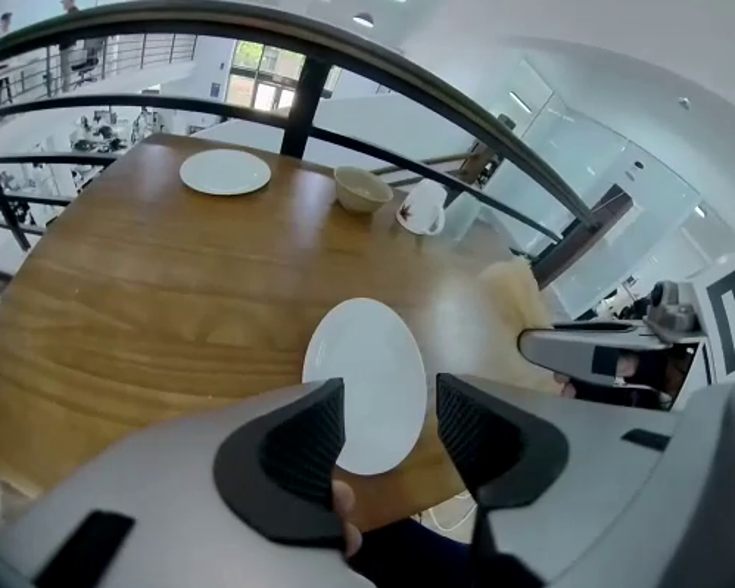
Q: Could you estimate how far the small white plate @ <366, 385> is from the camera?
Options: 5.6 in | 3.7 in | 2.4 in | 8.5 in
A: 8.5 in
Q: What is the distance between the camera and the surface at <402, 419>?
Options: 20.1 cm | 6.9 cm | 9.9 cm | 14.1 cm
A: 20.1 cm
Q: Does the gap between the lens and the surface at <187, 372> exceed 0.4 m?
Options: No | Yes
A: No
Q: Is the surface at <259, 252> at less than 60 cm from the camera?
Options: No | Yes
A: Yes
